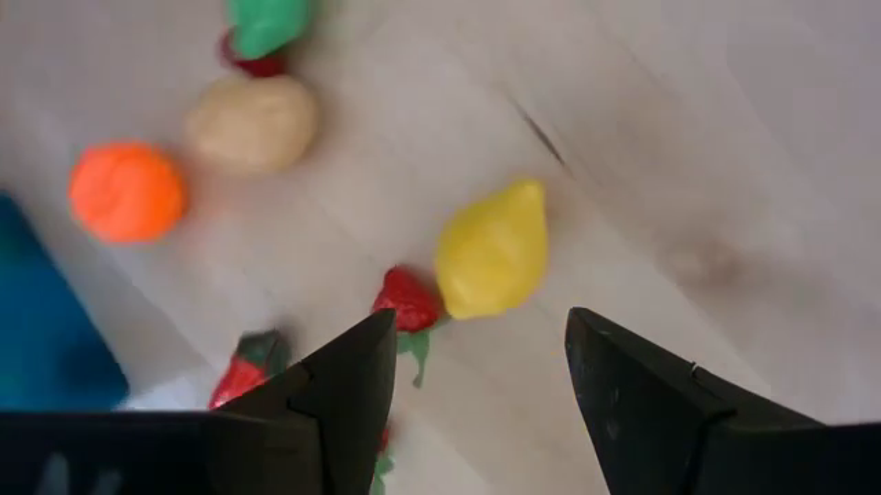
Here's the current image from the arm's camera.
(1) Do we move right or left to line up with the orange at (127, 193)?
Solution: Left, I think.
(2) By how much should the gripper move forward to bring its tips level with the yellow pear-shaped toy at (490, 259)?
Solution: 0.056 metres forward.
